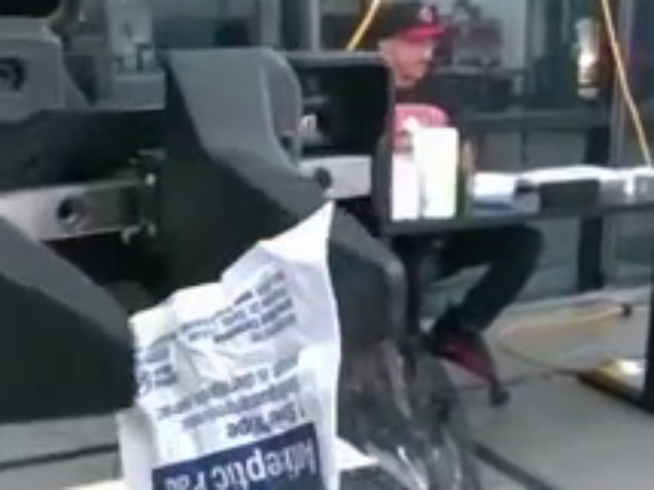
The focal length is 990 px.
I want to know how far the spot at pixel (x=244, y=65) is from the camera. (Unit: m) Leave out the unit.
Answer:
0.195
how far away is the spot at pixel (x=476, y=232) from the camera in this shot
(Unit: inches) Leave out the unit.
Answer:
111.4
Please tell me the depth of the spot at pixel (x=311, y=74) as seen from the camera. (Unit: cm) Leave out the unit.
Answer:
22.0
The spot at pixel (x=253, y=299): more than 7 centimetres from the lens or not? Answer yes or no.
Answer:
yes
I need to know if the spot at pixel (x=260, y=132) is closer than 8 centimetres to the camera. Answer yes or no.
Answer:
no
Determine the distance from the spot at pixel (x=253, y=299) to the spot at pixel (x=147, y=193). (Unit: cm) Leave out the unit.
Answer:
8.4
